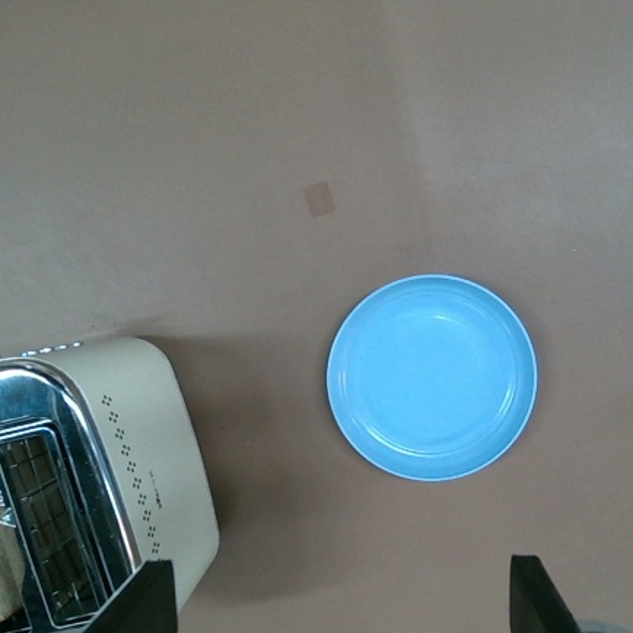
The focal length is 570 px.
In the gripper's own frame, where vertically is the blue plate at <432, 378> compared with the gripper's line of pointing? Up by 0.3 inches
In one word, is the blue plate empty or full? Empty
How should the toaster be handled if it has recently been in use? It should be gripped by its outer side walls, keeping clear of the metal top and the slots, which may be hot.
Given the gripper's current pointing direction, how far ahead of the fingertips is the toaster at <130, 468>? 9.8 inches
what's the forward distance to the blue plate at <432, 378> from the fingertips along the gripper's pointing direction 15.2 inches
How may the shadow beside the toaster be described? Soft-edged and diffuse
